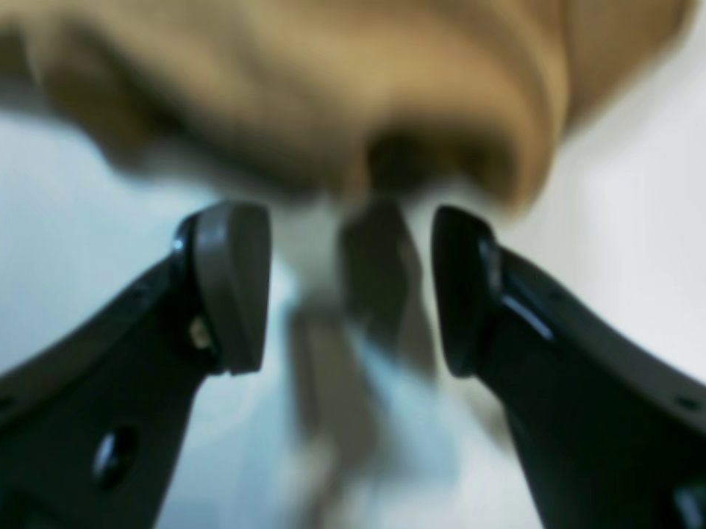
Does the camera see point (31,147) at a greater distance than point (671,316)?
yes

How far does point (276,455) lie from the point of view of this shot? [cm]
12.2

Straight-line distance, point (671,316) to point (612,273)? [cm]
2.0

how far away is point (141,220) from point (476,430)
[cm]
12.7

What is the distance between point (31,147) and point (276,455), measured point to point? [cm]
13.8

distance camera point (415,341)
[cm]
12.3

